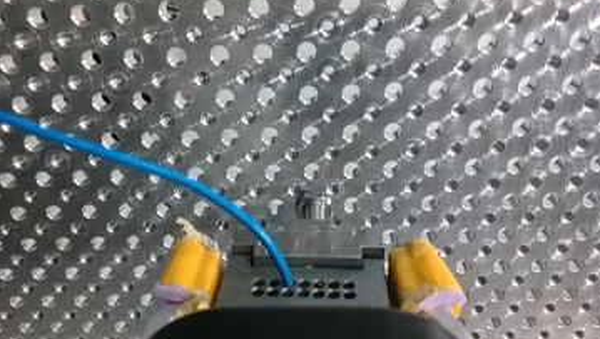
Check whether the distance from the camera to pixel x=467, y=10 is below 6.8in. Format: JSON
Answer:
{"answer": false}
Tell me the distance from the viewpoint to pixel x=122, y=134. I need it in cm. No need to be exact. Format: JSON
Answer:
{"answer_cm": 25}
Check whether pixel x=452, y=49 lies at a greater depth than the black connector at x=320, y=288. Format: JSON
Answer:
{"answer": true}
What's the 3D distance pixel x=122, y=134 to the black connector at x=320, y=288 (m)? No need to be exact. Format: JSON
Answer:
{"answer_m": 0.17}
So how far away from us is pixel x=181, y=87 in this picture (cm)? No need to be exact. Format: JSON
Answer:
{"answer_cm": 24}
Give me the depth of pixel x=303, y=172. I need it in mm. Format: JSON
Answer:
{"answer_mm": 258}
